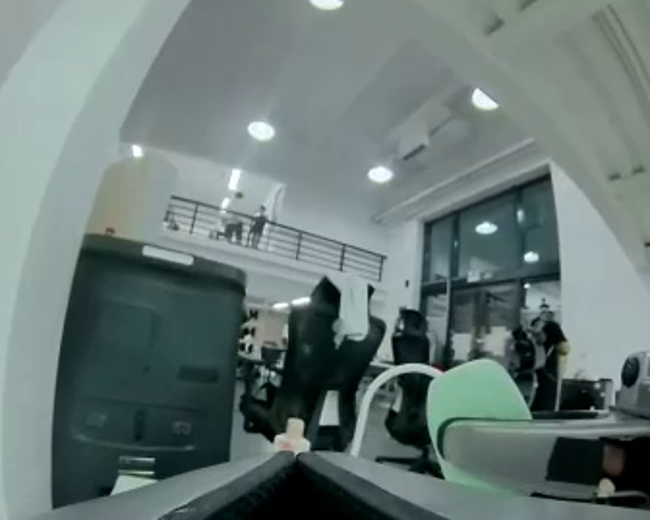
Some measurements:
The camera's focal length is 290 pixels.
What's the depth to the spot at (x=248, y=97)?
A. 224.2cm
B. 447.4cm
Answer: B
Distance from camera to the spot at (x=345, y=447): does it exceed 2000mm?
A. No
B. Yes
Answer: A
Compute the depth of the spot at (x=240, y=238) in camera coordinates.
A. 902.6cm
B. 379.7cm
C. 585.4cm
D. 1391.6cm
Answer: C
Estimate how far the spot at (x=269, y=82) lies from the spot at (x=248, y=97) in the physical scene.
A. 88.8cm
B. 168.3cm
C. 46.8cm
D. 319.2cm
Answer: C
